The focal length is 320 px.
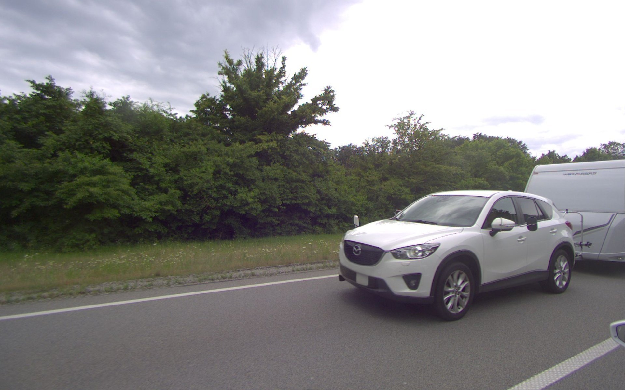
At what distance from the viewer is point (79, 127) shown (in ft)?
44.4

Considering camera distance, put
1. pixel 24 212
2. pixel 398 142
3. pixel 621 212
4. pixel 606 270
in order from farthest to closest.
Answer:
1. pixel 398 142
2. pixel 24 212
3. pixel 621 212
4. pixel 606 270

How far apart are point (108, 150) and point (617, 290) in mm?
18082

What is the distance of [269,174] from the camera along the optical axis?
632 inches

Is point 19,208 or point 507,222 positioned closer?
point 507,222

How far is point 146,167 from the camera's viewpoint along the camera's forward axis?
1478 centimetres

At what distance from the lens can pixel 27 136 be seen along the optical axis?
1509 cm

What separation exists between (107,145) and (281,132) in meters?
9.42

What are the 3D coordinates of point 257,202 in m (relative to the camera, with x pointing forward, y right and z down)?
(14.70, -2.61, 0.25)

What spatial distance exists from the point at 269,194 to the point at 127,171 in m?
6.39

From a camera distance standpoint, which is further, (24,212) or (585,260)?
(24,212)

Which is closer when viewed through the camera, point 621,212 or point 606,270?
point 606,270

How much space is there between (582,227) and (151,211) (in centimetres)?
1353

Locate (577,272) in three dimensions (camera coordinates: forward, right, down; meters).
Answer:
(5.99, 4.91, 1.36)

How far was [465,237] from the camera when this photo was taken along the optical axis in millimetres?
4720

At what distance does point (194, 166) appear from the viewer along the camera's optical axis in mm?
13469

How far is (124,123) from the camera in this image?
14.6 metres

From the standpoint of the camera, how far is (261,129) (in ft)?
68.7

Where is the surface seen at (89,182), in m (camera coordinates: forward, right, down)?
(11.68, -8.23, -0.51)

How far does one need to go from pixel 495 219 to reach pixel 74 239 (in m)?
13.0

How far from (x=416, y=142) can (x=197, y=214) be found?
17872 millimetres

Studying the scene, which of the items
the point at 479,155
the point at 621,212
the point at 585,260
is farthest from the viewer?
the point at 479,155

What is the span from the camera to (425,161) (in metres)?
27.3
